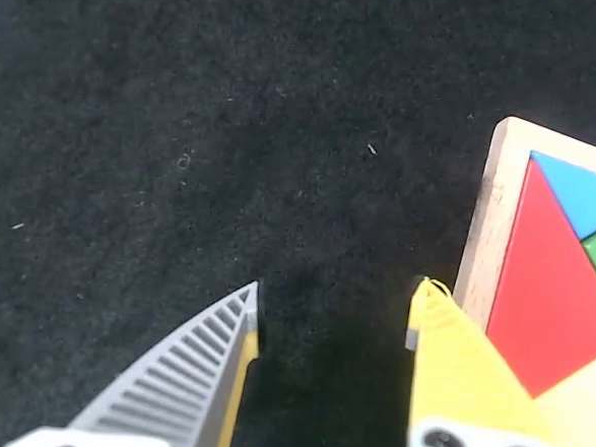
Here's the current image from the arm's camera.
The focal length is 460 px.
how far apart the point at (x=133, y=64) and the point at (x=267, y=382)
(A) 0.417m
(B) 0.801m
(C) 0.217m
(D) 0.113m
(D) 0.113m
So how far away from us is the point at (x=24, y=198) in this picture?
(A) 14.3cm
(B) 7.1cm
(A) 14.3cm
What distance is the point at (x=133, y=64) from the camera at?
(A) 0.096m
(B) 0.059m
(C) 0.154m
(C) 0.154m
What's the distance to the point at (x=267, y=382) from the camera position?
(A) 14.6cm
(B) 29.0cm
(A) 14.6cm
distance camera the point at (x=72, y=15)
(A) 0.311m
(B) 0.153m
(B) 0.153m
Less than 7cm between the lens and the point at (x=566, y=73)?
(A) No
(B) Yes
(A) No
